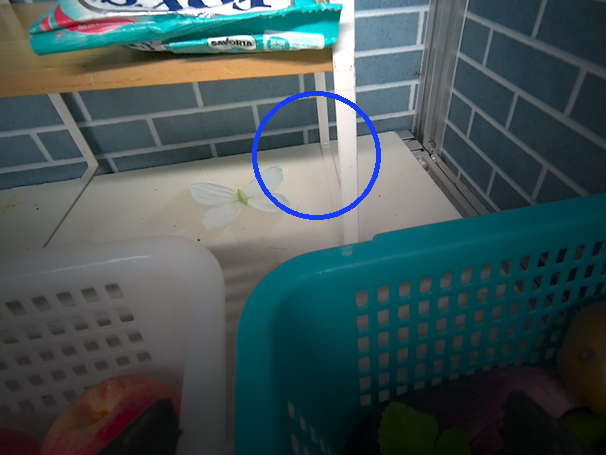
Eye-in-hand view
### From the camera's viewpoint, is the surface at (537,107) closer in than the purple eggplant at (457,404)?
nope

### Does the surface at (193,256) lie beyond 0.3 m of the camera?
nope

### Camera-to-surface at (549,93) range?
0.284 m

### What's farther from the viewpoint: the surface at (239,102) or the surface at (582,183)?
the surface at (239,102)

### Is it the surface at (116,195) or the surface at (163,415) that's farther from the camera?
the surface at (116,195)

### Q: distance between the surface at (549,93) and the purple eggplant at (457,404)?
0.274 m

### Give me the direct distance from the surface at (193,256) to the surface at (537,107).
0.335 m

